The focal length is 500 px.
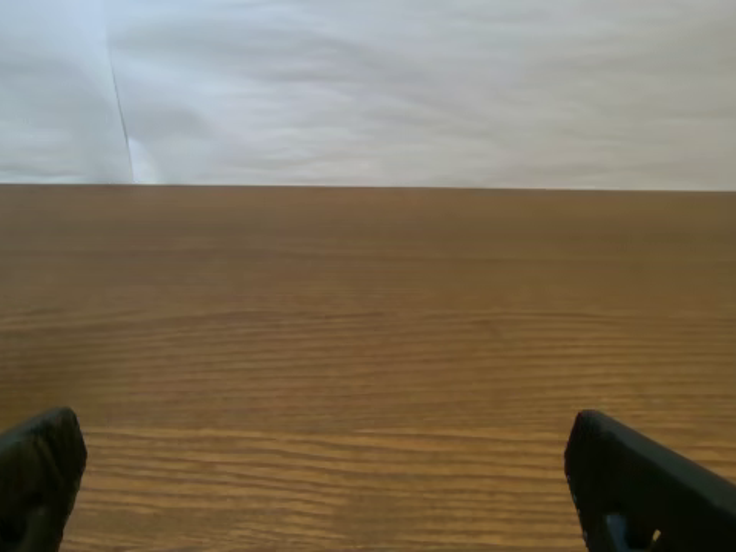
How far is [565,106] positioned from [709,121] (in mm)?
178

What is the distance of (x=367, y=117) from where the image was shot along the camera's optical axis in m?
0.593

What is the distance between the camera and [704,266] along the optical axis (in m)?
0.520

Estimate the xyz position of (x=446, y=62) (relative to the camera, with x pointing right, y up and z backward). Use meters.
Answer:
(0.086, 0.236, -0.565)

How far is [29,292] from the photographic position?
411mm

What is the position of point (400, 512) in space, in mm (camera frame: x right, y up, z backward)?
(17, -127, -270)

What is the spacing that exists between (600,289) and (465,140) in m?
0.247

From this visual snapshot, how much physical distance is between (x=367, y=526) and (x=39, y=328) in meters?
0.297

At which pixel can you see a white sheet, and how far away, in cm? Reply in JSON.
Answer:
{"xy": [450, 92], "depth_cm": 58.4}

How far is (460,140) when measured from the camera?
619 mm

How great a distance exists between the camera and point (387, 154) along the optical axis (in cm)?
62.0

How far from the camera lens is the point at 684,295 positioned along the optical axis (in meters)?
0.474

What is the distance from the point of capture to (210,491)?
10.61 inches

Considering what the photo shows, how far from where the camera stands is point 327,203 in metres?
0.597

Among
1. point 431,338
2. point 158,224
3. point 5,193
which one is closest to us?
point 431,338

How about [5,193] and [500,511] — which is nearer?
[500,511]

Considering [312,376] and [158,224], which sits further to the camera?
[158,224]

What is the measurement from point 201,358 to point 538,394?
0.239m
